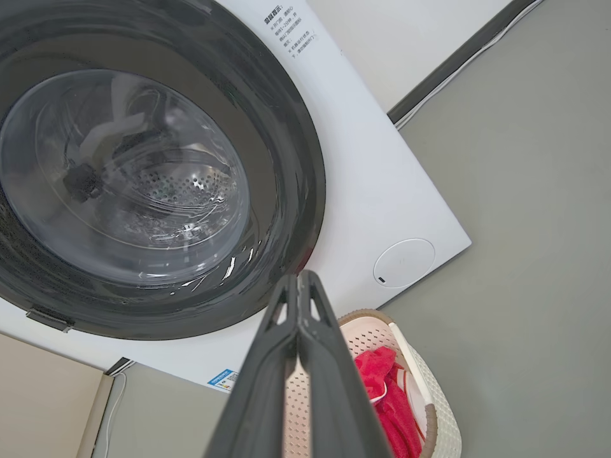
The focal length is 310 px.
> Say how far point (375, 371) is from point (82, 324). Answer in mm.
469 mm.
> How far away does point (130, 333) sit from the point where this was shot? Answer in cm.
51.0 cm.
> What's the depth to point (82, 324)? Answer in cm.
47.7 cm.
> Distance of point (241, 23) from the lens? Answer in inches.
12.6 in.
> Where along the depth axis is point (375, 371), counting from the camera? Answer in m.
0.460 m.
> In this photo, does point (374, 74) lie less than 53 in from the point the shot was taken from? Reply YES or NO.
YES.
